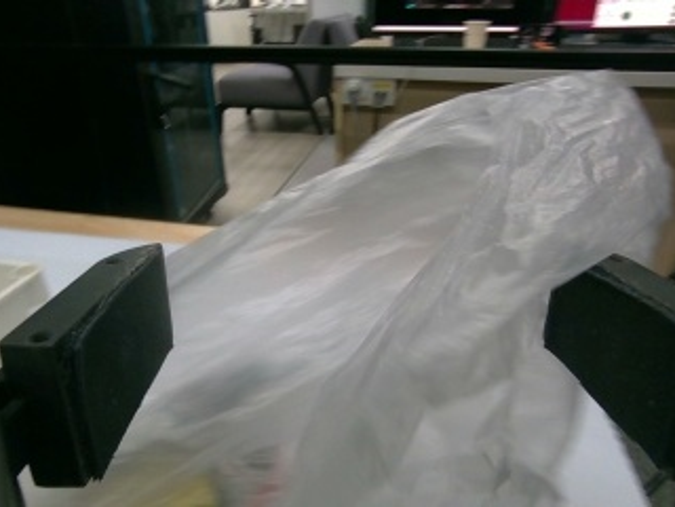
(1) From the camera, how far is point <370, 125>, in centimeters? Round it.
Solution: 154 centimeters, roughly.
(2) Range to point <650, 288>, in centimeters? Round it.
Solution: It's 8 centimeters away.
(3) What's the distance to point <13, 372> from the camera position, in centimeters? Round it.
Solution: Point <13, 372> sits about 6 centimeters away.
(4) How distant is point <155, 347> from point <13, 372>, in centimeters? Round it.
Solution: Around 3 centimeters.
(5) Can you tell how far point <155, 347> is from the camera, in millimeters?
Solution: Roughly 92 millimeters.
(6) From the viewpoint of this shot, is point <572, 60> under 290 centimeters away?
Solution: yes
